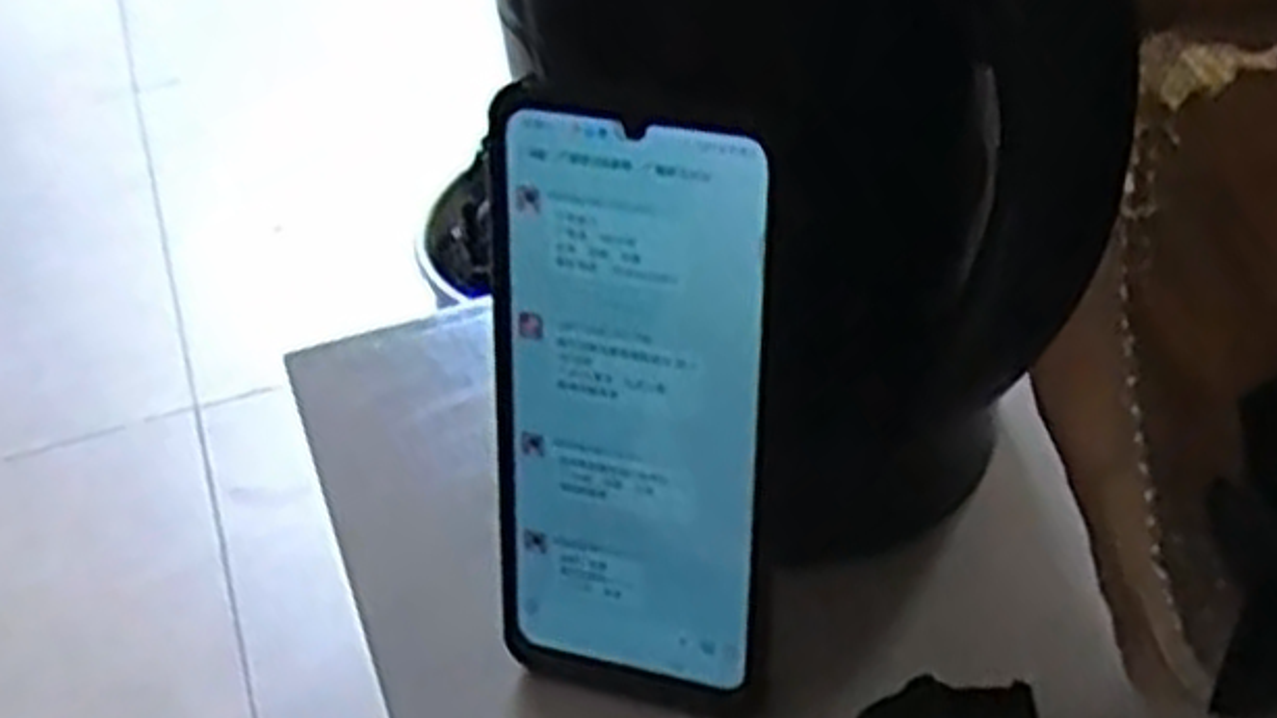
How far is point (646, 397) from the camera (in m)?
0.38
